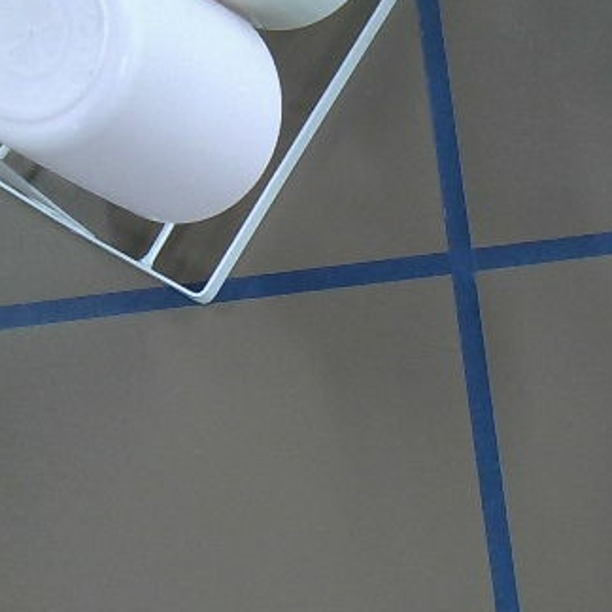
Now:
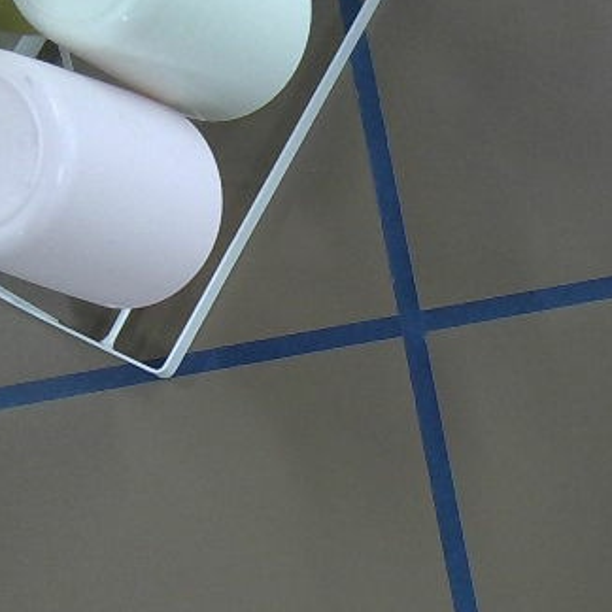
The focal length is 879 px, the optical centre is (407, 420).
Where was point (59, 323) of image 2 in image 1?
[96, 239]
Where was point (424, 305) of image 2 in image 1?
[475, 242]
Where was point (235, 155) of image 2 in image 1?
[290, 71]
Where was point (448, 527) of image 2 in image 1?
[487, 475]
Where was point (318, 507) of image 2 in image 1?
[355, 445]
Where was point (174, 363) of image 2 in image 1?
[214, 288]
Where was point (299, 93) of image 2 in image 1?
[361, 7]
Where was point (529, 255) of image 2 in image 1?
[589, 197]
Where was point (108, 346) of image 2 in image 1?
[147, 265]
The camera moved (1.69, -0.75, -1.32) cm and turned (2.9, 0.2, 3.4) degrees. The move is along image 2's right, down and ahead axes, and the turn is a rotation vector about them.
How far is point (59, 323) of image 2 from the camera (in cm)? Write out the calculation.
Same point in image 1: (96, 239)
Lens distortion: small
Corrected for the turn = (96, 239) rotated by (-2.9, -0.2, -3.4) degrees = (86, 303)
Disparity in x = 86 - 59 = 27 px
Pixels from centre = 86 - 407 = -321 px
Depth = (focal length * move right - pixels from centre * move ahead) / disparity = (879 * 1.69 - (-321) * (-1.32)) / 27 = (1485.51 - 423.72) / 27 = 1061.79 / 27 = 39.3 cm
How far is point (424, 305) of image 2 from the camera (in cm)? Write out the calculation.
Same point in image 1: (475, 242)
Lens distortion: small
Corrected for the turn = (475, 242) rotated by (-2.9, -0.2, -3.4) degrees = (462, 284)
Disparity in x = 462 - 424 = 38 px
Pixels from centre = 462 - 407 = 55 px
Depth = (focal length * move right - pixels from centre * move ahead) / disparity = (879 * 1.69 - 55 * (-1.32)) / 38 = (1485.51 - (-72.6)) / 38 = 1558.11 / 38 = 41.0 cm
